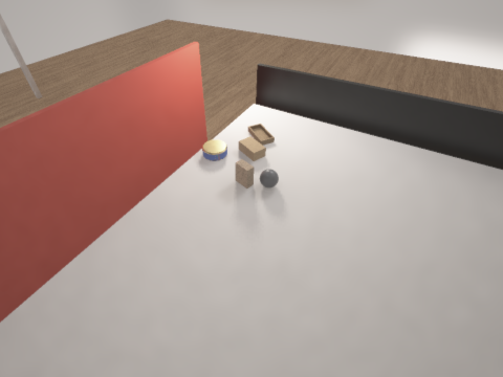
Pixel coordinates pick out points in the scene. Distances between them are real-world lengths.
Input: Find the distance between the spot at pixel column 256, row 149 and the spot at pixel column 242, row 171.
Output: 0.147m.
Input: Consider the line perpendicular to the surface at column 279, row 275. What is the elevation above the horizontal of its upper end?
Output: 90 degrees.
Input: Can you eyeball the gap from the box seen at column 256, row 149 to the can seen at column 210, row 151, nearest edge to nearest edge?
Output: 0.043m.
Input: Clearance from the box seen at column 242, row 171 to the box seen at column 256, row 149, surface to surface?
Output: 0.085m.
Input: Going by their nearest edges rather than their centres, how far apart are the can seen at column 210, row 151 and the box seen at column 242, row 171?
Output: 0.107m.
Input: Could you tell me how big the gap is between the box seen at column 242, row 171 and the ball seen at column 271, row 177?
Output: 0.018m.
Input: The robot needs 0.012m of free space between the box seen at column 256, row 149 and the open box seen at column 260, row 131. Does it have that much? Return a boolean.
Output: True
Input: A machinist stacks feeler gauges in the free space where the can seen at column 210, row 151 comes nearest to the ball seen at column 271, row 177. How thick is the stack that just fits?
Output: 0.163m.
